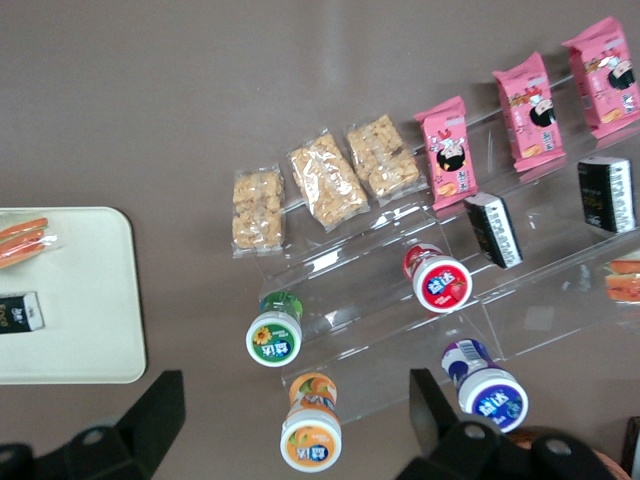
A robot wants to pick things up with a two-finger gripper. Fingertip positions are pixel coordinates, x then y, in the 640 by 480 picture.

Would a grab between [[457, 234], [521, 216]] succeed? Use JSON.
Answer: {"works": true}

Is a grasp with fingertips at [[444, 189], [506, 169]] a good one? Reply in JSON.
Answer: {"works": false, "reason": "misses"}

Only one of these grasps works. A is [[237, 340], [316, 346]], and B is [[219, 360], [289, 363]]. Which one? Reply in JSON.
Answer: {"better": "A", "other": "slips"}

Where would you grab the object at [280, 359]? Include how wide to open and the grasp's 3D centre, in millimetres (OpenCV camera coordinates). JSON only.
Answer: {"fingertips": [[243, 320], [310, 339]], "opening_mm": 76, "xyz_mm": [-51, 97, 418]}

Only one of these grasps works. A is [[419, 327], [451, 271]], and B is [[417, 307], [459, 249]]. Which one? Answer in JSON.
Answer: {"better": "B", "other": "finger_hits_object"}

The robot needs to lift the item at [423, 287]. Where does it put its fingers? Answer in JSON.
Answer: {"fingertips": [[407, 301], [462, 253]]}

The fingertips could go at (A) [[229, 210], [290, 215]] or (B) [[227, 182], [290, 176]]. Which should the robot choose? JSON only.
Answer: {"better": "A", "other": "off_balance"}

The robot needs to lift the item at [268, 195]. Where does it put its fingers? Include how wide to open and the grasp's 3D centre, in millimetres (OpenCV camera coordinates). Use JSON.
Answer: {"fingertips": [[228, 220], [292, 214]], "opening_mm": 85, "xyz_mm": [-84, -31, 510]}

